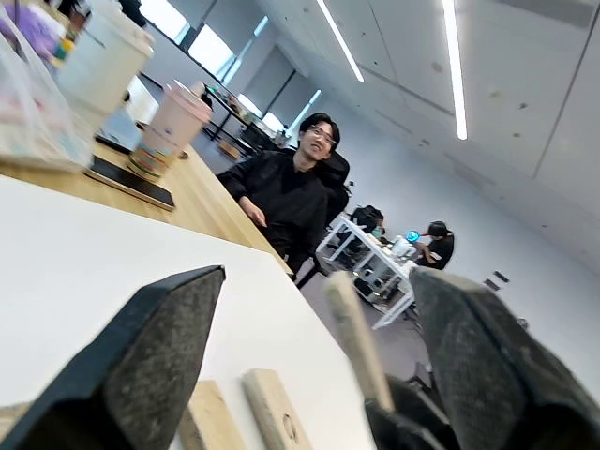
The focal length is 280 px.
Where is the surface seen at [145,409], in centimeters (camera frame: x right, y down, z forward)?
(-3.1, 3.1, 5.4)

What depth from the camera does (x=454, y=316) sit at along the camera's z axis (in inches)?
2.73

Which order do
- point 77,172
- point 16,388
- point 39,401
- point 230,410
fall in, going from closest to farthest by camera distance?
point 39,401 < point 16,388 < point 230,410 < point 77,172

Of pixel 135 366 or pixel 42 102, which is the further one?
pixel 42 102

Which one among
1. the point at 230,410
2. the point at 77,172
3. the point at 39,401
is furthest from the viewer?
the point at 77,172

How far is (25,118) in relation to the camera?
1.084 ft

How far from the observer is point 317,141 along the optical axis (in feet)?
3.41

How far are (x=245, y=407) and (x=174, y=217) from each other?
1.207 ft

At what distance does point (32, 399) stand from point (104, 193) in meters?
0.33

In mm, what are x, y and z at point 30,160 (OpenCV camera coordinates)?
(-335, -104, 339)

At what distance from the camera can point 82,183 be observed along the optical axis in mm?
410

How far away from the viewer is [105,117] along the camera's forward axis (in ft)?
1.59

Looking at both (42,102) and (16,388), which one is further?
(42,102)

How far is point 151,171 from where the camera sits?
0.56 meters

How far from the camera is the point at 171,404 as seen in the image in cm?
6.4

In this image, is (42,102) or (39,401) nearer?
(39,401)

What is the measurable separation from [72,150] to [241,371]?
368 millimetres

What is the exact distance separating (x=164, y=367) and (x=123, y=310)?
0.01m

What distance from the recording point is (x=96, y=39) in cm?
42.1

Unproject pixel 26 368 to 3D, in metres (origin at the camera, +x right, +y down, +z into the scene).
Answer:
(-0.189, 0.081, 0.187)

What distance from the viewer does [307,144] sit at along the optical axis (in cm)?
105.0

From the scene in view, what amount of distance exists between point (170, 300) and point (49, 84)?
1.621 ft
